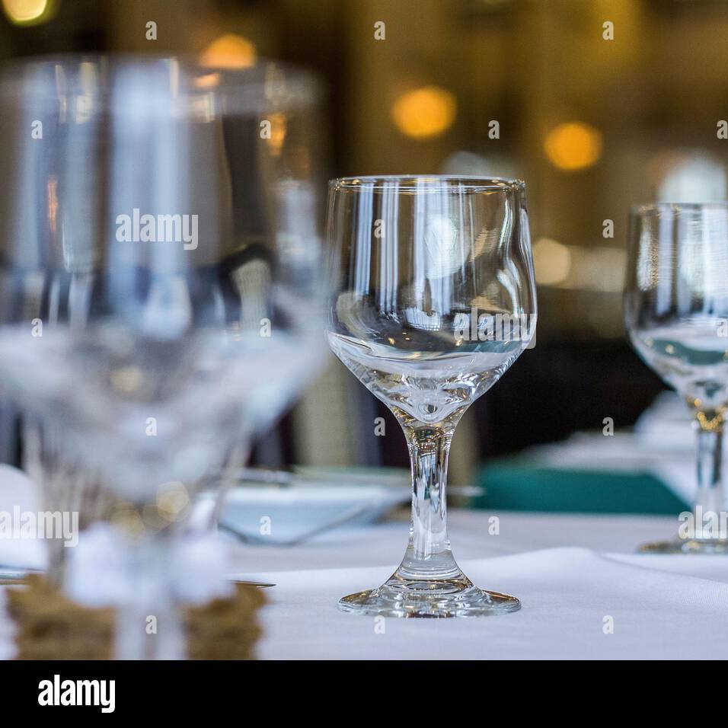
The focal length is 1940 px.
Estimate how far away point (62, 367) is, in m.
0.504
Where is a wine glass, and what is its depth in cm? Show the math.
Location: (431, 343)
Edge pixels: (428, 616), (431, 177)
Apparent size = sqrt((431 - 428)**2 + (616 - 177)**2) = 439 px
Actual size ~ 15.6 cm
Depth = focal length * actual size / apparent size = 1940 * 15.6 / 439 = 68.9 cm
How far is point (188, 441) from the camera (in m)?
0.521
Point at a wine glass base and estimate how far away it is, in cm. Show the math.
Location: (429, 601)
Edge pixels: (336, 603), (518, 601)
Apparent size = sqrt((518 - 336)**2 + (603 - 601)**2) = 182 px
Actual size ~ 6.5 cm
Depth = focal length * actual size / apparent size = 1940 * 6.5 / 182 = 69.3 cm
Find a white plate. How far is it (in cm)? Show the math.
Location: (305, 510)
Edge pixels: (220, 518), (408, 498)
Apparent size = sqrt((408 - 220)**2 + (518 - 498)**2) = 189 px
Actual size ~ 8.6 cm
Depth = focal length * actual size / apparent size = 1940 * 8.6 / 189 = 88.3 cm
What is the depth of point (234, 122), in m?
0.495
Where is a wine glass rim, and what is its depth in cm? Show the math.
Location: (425, 178)
Edge pixels: (330, 180), (524, 182)
Apparent size = sqrt((524 - 330)**2 + (182 - 180)**2) = 194 px
Actual size ~ 6.9 cm
Depth = focal length * actual size / apparent size = 1940 * 6.9 / 194 = 69.0 cm
